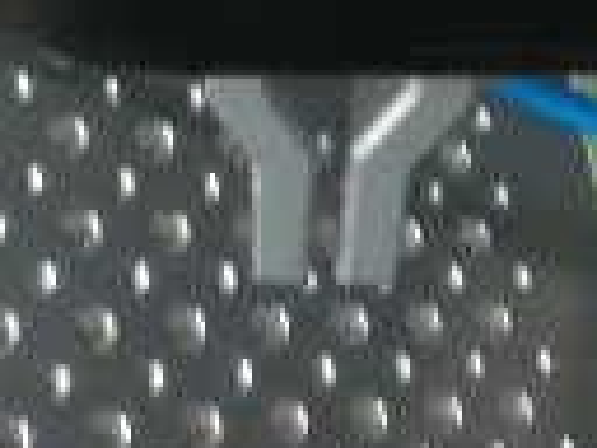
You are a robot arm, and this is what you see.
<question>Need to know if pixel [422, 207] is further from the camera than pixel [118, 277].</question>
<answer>yes</answer>
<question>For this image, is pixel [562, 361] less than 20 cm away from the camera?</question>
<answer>no</answer>
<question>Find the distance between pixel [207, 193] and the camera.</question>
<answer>about 29.7 cm</answer>
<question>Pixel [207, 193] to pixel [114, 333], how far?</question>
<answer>about 4.1 cm</answer>
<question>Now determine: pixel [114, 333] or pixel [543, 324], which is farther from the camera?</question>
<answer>pixel [543, 324]</answer>
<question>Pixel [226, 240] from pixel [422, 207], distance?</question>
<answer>about 5.4 cm</answer>
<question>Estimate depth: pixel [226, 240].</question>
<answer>about 29.4 cm</answer>
